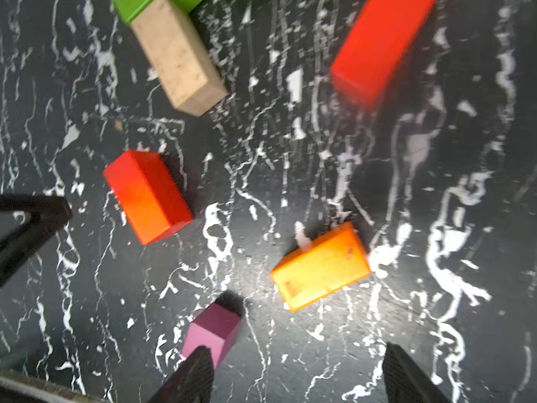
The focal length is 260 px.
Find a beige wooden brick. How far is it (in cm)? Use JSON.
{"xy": [172, 45], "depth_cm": 16.7}
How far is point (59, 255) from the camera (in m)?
0.248
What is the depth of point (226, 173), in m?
0.201
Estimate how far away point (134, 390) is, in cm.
25.0
